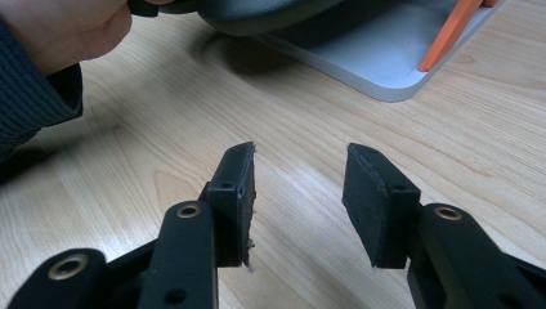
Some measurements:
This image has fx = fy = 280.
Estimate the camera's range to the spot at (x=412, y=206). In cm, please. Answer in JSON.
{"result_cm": 7.2}

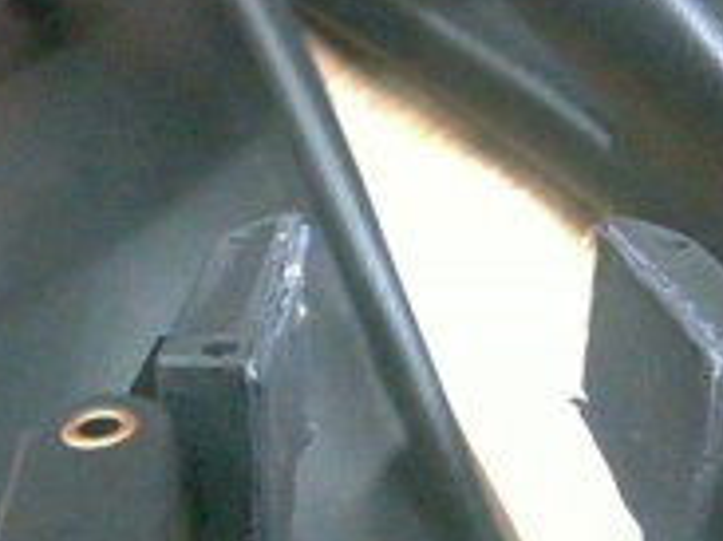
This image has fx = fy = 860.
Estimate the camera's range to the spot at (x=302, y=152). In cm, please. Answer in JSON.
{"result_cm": 18.3}

